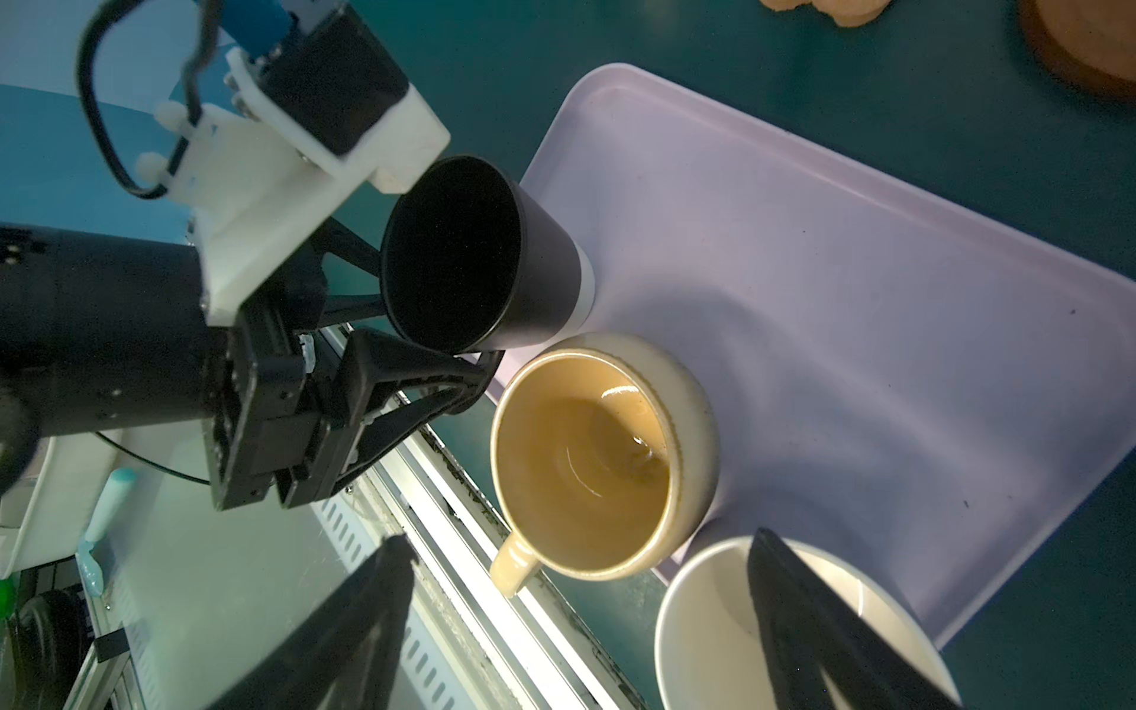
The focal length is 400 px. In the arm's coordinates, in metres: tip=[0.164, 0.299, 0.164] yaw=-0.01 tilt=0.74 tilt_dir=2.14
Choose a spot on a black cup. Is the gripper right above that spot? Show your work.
Black cup: pixel (540, 264)
Going straight down, the gripper lands at: (683, 454)
Error right in the picture: about -0.047 m
Error up in the picture: about 0.090 m
Picture right, in the arm's axes = (cos(yaw), sin(yaw)) = (cos(-0.01), sin(-0.01)) = (1.000, -0.010)
Picture up, in the arm's axes = (-sin(yaw), cos(yaw)) = (0.010, 1.000)
Move = error right * picture right + error up * picture up = -0.047 * (1.000, -0.010) + 0.090 * (0.010, 1.000) = (-0.046, 0.090) m
New position = tip + move = (0.164, 0.299) + (-0.046, 0.090) = (0.118, 0.389) m
Distance to move = sqrt((-0.046)^2 + 0.090^2) = 0.101 m
Lined up (within 0.02 m)? 0.101 >= 0.02, so no
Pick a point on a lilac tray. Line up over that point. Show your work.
Lilac tray: pixel (830, 277)
Going straight down, the gripper lands at: (683, 454)
Error right in the picture: about 0.078 m
Error up in the picture: about 0.089 m
Picture right, in the arm's axes = (cos(yaw), sin(yaw)) = (cos(-0.01), sin(-0.01)) = (1.000, -0.010)
Picture up, in the arm's axes = (-sin(yaw), cos(yaw)) = (0.010, 1.000)
Move = error right * picture right + error up * picture up = 0.078 * (1.000, -0.010) + 0.089 * (0.010, 1.000) = (0.079, 0.088) m
New position = tip + move = (0.164, 0.299) + (0.079, 0.088) = (0.243, 0.387) m
Distance to move = sqrt(0.079^2 + 0.088^2) = 0.118 m
Already lined up (within 0.02 m)? 0.118 >= 0.02, so no
